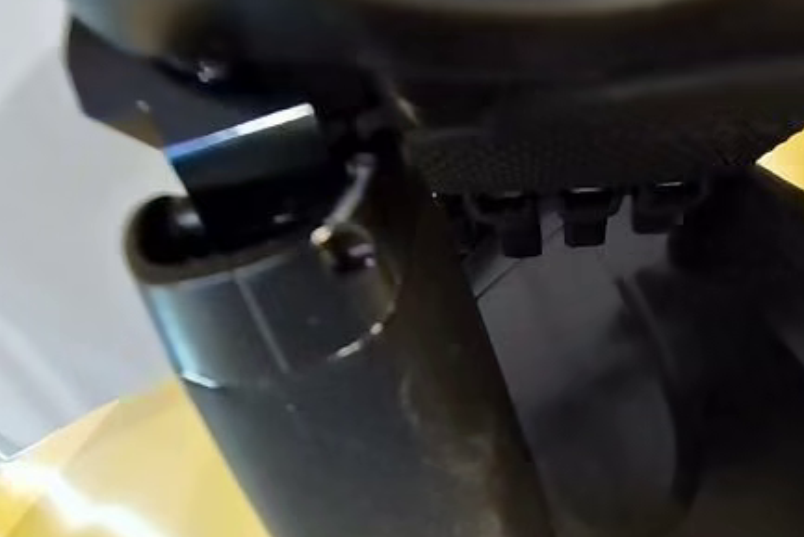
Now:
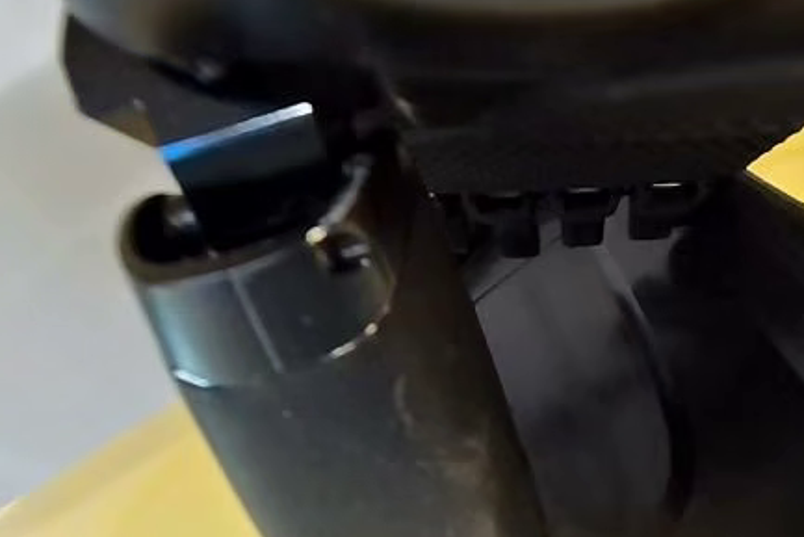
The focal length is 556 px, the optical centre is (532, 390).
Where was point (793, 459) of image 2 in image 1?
moved
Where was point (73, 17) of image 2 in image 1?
on the gripper
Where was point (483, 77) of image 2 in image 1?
on the gripper
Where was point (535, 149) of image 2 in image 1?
on the gripper
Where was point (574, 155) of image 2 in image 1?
on the gripper
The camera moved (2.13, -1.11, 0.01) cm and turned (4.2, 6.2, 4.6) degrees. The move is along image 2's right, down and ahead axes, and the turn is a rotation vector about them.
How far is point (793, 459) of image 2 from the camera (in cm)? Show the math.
Same point in image 1: it moved, so can't triangulate
Depth ≈ 13.0 cm
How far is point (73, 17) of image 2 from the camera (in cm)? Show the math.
Same point in image 1: it moves with the camera, so can't triangulate
Depth ≈ 5.2 cm
